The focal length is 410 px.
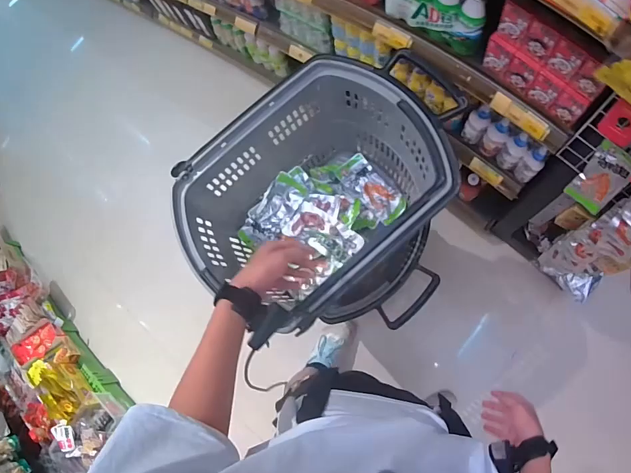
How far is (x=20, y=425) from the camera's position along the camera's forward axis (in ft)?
3.910

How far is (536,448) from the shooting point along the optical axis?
1.518 ft

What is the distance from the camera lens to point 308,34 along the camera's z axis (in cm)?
103.9

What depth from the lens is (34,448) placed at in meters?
1.152

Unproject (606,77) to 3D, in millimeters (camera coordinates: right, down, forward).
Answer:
(373, -210, 403)

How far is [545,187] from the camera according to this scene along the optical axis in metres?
0.880

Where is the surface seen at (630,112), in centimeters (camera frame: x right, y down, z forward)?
(45.6, -18.6, 44.8)

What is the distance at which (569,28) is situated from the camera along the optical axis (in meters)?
0.463

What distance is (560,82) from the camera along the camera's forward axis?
558 millimetres

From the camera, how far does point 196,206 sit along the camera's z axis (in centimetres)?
79.2

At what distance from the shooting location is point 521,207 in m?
1.070

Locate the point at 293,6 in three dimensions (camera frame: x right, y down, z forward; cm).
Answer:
(-6.2, -60.1, 95.2)

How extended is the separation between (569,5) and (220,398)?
2.101 ft
